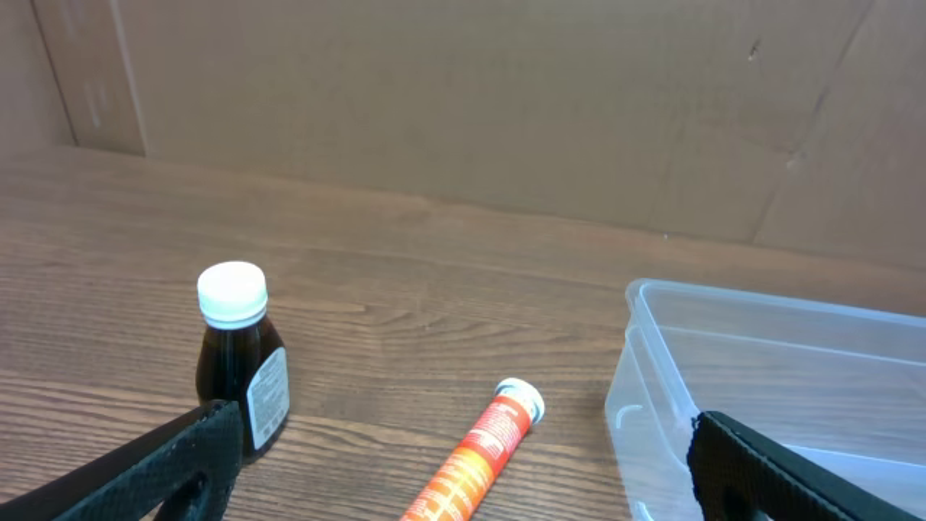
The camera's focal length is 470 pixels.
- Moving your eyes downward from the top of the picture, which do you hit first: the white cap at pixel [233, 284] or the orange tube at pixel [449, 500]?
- The white cap.
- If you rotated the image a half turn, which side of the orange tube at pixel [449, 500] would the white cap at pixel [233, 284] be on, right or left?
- Right.
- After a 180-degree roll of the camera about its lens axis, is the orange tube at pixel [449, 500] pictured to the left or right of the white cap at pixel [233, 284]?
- Left.
